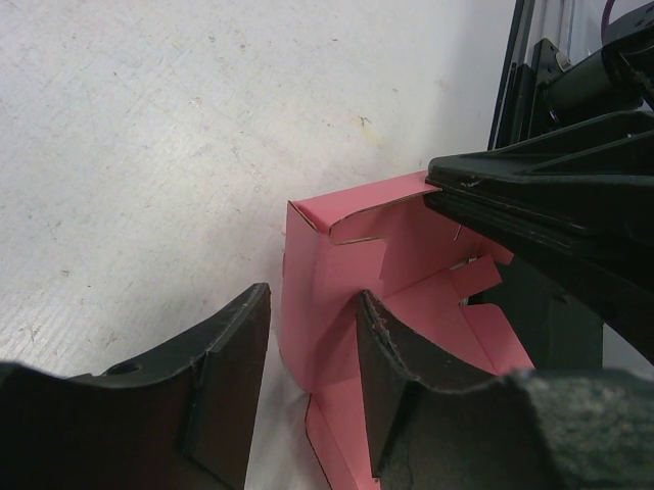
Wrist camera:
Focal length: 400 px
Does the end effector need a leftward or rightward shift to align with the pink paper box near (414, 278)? Right.
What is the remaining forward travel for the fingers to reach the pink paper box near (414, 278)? 2 in.
